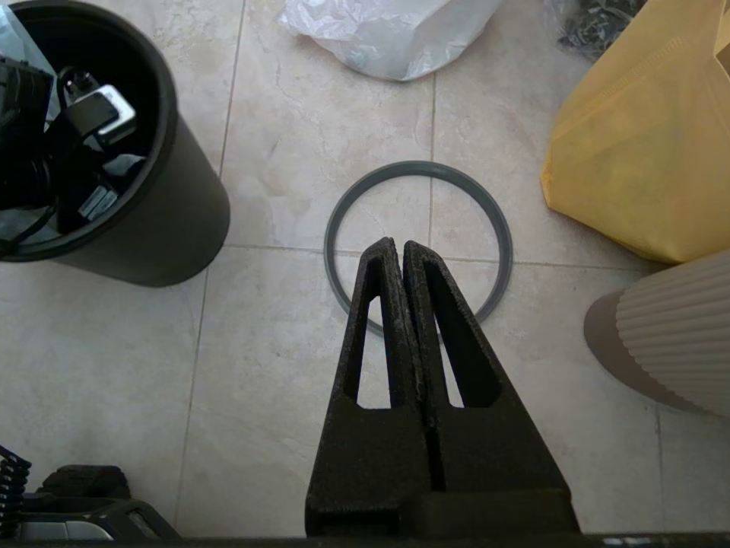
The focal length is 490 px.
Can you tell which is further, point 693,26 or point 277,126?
point 277,126

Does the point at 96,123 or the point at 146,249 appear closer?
the point at 96,123

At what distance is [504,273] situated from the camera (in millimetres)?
650

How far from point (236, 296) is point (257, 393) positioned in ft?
0.432

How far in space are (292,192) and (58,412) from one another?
16.69 inches

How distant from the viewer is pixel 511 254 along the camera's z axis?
2.142ft

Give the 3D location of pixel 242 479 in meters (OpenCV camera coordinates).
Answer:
(-0.156, 0.259, 0.614)

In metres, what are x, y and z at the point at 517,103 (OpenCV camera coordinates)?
(0.218, -0.246, 0.703)

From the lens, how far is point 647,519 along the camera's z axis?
597 mm

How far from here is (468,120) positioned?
2.294 ft

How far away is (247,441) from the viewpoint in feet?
2.045

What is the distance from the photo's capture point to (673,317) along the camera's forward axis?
1.550 ft

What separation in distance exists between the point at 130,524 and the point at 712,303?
1.741 feet

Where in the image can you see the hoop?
[417, 167]

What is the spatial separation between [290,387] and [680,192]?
1.639 feet

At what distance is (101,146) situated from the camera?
441mm

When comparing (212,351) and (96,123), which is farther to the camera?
(212,351)

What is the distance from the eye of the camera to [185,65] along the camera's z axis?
717mm
